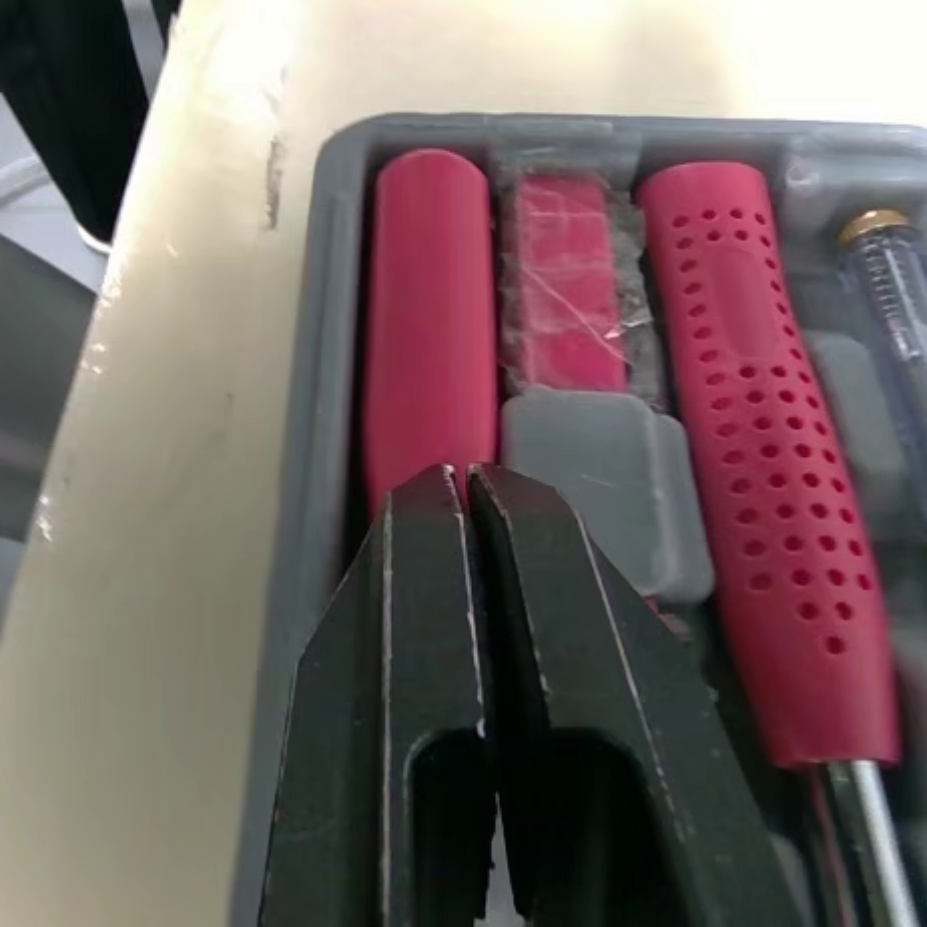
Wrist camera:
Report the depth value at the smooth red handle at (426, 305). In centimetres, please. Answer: 12.1 centimetres
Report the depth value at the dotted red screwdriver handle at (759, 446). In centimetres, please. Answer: 10.8 centimetres
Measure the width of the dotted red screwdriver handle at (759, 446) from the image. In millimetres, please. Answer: 20 millimetres
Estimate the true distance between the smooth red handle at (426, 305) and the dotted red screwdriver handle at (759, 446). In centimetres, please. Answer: 5.2 centimetres
